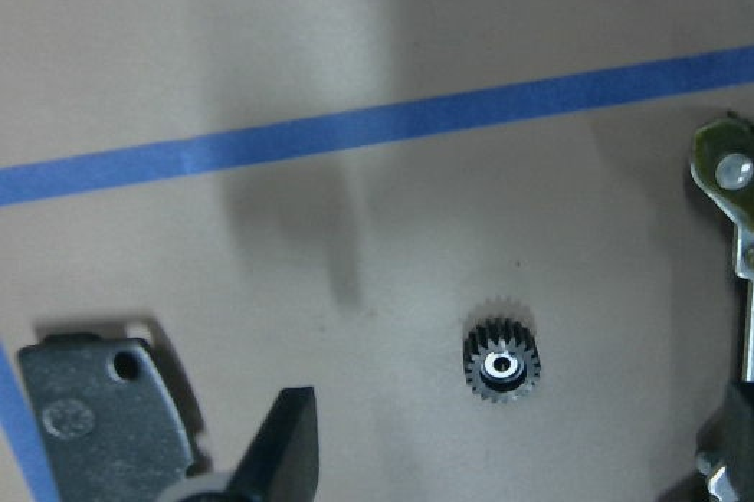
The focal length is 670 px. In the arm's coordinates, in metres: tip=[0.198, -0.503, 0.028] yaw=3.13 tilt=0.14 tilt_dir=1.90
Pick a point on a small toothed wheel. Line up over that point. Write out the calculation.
Small toothed wheel: pixel (500, 351)
Where the gripper would land: (504, 338)
Gap right in the image ≈ -0.001 m
Gap up in the image ≈ -0.004 m
Image right, in the arm's axes = (cos(yaw), sin(yaw)) = (cos(3.13), sin(3.13)) = (-1.000, 0.012)
Image up, in the arm's axes = (-sin(yaw), cos(yaw)) = (-0.012, -1.000)
Move = gap right · image right + gap up · image up = -0.001 · (-1.000, 0.012) + (-0.004) · (-0.012, -1.000) = (0.001, 0.004) m
Goal = tip + move = (0.198, -0.503) + (0.001, 0.004) = (0.199, -0.499) m
Distance to move = √(0.001² + 0.004²) = 0.004 m
Lined up to begin with (within 0.02 m)? 0.004 < 0.02, so yes
